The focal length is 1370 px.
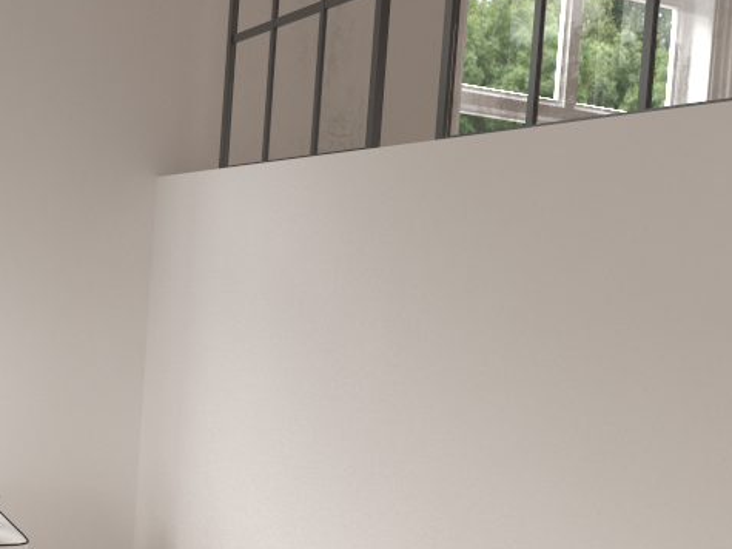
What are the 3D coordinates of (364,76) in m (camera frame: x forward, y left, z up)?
(3.22, 0.00, 0.46)

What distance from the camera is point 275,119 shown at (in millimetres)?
3749

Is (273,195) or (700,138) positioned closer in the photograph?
(700,138)

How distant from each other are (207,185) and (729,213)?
227 cm

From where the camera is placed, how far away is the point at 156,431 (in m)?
4.15

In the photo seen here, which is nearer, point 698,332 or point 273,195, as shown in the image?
point 698,332

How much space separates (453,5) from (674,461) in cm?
129

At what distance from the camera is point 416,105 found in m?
4.66

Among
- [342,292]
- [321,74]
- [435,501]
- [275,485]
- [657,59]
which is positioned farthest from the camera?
[321,74]

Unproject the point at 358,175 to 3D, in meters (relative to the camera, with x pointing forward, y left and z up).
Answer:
(2.90, 0.01, 0.21)

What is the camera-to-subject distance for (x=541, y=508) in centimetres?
214

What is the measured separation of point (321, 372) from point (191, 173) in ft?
3.81

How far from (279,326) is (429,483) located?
0.87 metres

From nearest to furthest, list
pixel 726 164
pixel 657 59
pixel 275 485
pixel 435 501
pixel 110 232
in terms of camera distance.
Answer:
1. pixel 726 164
2. pixel 657 59
3. pixel 435 501
4. pixel 275 485
5. pixel 110 232

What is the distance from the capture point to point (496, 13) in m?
2.66

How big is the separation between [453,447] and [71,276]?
208 cm

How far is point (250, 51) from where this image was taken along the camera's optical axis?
3.97 metres

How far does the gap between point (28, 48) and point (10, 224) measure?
0.51 metres

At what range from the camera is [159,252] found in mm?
4240

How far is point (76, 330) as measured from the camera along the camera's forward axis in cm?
422

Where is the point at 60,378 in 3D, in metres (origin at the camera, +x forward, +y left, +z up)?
(4.20, 0.91, -0.32)

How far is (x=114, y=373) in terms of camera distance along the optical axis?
4.27 metres
